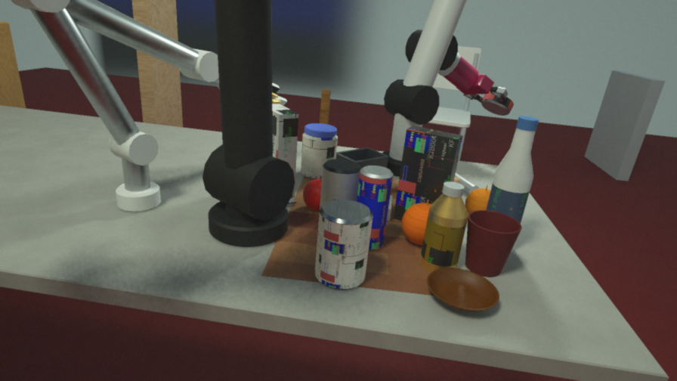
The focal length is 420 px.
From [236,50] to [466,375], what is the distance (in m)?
1.150

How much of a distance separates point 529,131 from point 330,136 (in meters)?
0.425

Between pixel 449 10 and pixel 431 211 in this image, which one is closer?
pixel 431 211

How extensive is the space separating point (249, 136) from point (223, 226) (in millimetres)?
151

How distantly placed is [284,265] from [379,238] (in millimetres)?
163

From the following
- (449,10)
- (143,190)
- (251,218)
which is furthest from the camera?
(449,10)

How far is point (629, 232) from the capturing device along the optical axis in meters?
2.338

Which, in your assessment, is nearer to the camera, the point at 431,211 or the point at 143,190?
the point at 431,211

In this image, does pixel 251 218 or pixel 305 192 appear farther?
pixel 305 192

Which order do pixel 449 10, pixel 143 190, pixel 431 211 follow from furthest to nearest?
pixel 449 10, pixel 143 190, pixel 431 211

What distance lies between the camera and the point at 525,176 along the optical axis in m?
0.682

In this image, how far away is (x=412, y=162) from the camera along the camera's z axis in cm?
77.2

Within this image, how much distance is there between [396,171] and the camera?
1045 millimetres

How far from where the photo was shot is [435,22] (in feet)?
3.179

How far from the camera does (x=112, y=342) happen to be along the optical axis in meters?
1.280

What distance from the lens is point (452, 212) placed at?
0.621 m

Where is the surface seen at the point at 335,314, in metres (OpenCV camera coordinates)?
(-0.003, 0.160, 0.549)

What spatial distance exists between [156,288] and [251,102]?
0.287 meters

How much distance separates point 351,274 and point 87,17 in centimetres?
52.8

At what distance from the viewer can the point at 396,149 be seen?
3.461ft

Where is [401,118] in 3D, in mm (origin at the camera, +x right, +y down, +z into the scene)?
(152, -174, 1023)

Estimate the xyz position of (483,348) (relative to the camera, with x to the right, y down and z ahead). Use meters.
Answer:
(0.176, 0.192, 0.517)

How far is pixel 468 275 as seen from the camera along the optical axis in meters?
0.635
